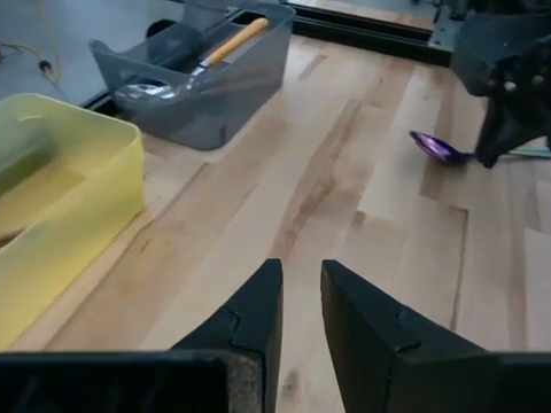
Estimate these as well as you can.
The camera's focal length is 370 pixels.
Is distance camera to point x=390, y=278 smaller than 5 inches?
Answer:
No.
Depth check: is point x=85, y=243 in front of point x=426, y=164 from the camera's point of view?
Answer:
Yes.
Between point x=106, y=327 and point x=30, y=76, which is nearer the lens?
Answer:
Point x=106, y=327 is closer to the camera.
Quick one: depth of point x=441, y=241, in inches?
Answer:
11.6 inches or so.
